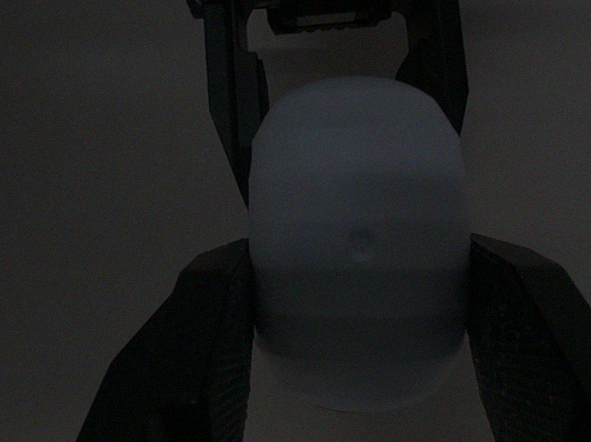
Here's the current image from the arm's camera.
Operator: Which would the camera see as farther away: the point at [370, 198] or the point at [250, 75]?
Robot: point at [250, 75]
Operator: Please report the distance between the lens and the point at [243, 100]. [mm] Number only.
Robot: 138
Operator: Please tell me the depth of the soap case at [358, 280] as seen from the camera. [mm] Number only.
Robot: 84
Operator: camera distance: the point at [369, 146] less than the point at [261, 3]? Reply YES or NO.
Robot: YES.
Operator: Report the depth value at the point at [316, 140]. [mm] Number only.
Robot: 88
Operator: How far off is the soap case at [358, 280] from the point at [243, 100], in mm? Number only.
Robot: 73
